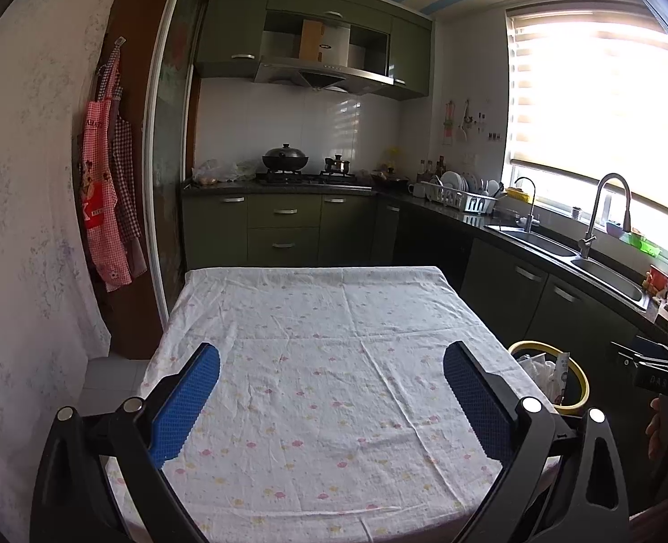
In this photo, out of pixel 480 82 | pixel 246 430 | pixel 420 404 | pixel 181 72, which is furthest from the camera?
pixel 480 82

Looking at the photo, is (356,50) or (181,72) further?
(356,50)

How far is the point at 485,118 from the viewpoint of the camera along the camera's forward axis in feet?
4.726

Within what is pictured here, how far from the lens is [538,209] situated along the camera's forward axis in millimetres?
1207

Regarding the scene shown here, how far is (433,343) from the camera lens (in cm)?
44.4

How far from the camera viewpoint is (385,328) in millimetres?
477

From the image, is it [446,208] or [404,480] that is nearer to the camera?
[404,480]

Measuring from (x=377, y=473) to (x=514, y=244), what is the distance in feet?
3.164

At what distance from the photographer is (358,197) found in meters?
1.779

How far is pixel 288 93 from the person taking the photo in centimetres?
179.5

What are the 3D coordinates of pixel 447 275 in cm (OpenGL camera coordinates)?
(54.6, -1.8, -125.8)

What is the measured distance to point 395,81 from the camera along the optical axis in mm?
1644

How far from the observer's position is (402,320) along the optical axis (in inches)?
19.94

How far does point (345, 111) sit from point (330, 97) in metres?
0.171

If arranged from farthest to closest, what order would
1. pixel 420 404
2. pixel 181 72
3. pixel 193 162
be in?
pixel 193 162, pixel 181 72, pixel 420 404

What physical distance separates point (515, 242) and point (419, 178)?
3.718ft

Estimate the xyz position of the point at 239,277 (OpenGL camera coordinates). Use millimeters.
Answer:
(-201, -13, -571)

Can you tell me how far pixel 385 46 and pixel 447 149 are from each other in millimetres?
943

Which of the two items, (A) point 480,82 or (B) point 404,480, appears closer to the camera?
(B) point 404,480

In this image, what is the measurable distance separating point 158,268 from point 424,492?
3.810ft

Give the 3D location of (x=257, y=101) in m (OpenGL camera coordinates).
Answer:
(-0.563, 1.271, -1.744)

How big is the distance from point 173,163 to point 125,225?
0.564 m

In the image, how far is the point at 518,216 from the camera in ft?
4.137
